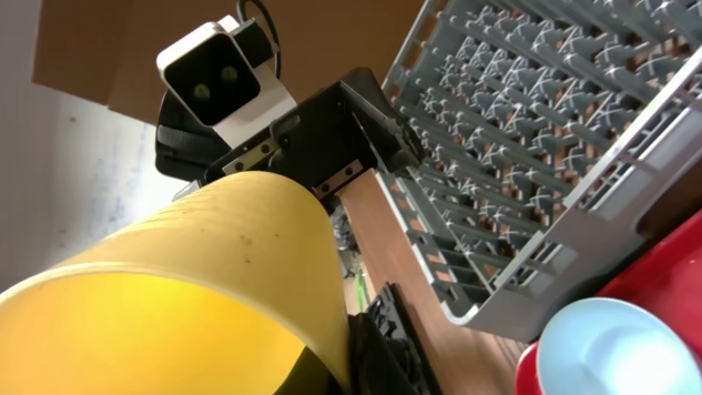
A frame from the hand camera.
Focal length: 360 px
Estimate how far from the lens the spot at x=638, y=49 is. In metres, please. Answer in JSON. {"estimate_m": 0.359}
Estimate how far from the lens the spot at x=555, y=127 is. In metres, please. Answer in JSON. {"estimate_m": 0.429}
Estimate how far from the lens the spot at x=487, y=325 is. In metres, please. Answer in JSON. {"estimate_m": 0.358}
Estimate how far from the lens the spot at x=317, y=353 is. In metres, please. Answer in JSON. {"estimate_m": 0.068}
